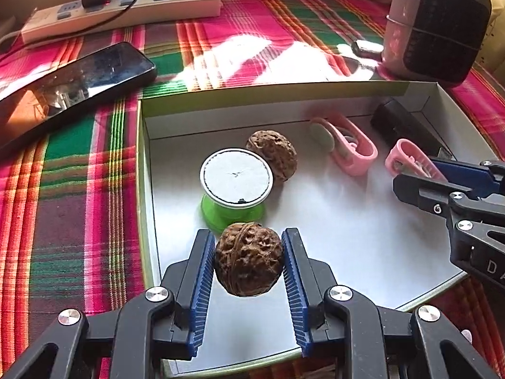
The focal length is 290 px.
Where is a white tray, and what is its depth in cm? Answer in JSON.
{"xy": [342, 230], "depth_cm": 15.9}
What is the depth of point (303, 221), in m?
0.161
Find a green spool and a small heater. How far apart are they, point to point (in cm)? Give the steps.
Green spool: pixel (236, 187), depth: about 13.3 cm
Small heater: pixel (435, 24), depth: about 21.7 cm
Gap in the image plane: about 23.5 cm
Depth gap = 21.7 - 13.3 = 8.4 cm
Total distance = sqrt(gap in the image plane^2 + depth gap^2) = sqrt(23.5^2 + 8.4^2) = 25.0 cm
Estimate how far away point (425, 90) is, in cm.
21.7
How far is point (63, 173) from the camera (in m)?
0.166
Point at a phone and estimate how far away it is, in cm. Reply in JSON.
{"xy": [68, 93], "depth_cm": 20.0}
